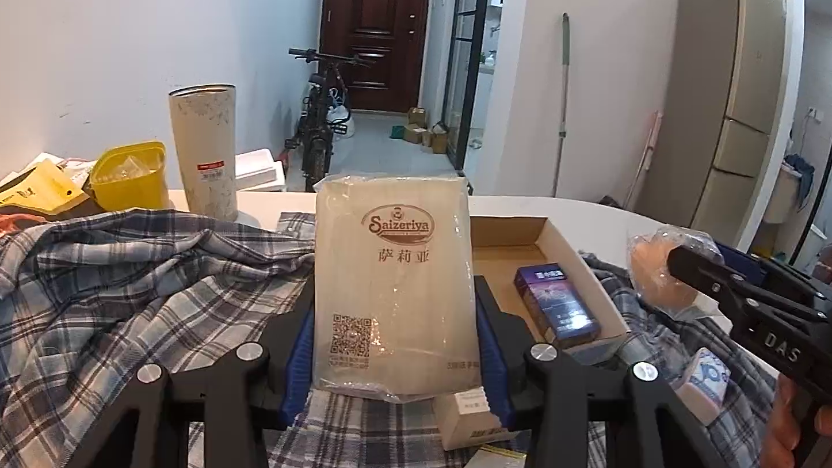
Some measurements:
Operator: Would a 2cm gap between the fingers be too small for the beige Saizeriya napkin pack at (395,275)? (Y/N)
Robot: Y
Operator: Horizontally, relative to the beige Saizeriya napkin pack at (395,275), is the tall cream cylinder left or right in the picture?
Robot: left
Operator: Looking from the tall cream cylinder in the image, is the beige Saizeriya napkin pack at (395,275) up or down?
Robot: down
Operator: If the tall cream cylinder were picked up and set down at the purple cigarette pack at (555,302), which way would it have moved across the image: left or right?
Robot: right
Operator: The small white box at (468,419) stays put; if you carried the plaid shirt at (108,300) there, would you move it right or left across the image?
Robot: right
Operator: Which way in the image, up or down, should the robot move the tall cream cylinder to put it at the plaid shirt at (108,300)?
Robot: down
